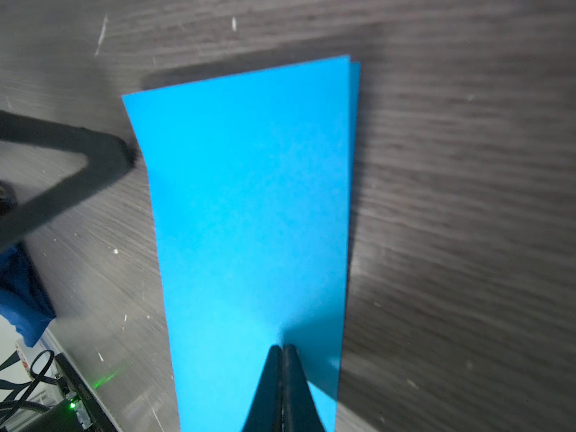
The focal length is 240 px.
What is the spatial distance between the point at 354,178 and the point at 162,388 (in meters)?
0.207

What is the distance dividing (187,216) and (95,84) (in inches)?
3.34

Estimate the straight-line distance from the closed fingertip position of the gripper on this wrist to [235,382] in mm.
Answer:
40

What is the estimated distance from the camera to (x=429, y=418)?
0.069 metres

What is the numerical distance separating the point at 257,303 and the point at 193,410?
4.32 inches

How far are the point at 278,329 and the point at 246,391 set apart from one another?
45 millimetres

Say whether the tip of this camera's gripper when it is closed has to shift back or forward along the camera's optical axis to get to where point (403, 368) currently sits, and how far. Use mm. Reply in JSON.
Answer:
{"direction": "back", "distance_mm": 24}

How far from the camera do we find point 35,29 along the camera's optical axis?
14.1 centimetres

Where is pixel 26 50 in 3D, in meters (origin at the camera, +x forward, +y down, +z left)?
(0.154, -0.099, 0.166)

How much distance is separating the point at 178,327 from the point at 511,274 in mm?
140

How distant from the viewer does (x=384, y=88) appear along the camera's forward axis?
54 mm

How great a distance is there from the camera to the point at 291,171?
69mm

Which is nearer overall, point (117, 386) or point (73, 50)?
point (73, 50)

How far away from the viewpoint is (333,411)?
0.291 feet

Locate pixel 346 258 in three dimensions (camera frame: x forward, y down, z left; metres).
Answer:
(0.069, 0.012, -0.017)

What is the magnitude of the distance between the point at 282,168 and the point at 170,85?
0.057m

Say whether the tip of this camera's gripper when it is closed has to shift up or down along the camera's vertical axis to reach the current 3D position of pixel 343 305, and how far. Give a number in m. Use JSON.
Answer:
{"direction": "up", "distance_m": 0.025}

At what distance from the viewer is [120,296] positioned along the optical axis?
17.7 cm

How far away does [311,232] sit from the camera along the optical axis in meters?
0.072

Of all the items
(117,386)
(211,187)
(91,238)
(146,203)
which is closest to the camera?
(211,187)

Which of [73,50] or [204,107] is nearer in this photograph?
[204,107]

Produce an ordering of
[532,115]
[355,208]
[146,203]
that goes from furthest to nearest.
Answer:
[146,203] → [355,208] → [532,115]

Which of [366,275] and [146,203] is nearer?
[366,275]

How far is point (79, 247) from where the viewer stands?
19.9cm

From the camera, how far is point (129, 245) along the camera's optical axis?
0.146 meters

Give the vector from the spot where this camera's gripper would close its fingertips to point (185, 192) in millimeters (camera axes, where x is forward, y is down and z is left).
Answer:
(0, -59, 39)

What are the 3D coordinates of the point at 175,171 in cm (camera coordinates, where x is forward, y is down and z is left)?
(9.3, -1.6, 4.3)
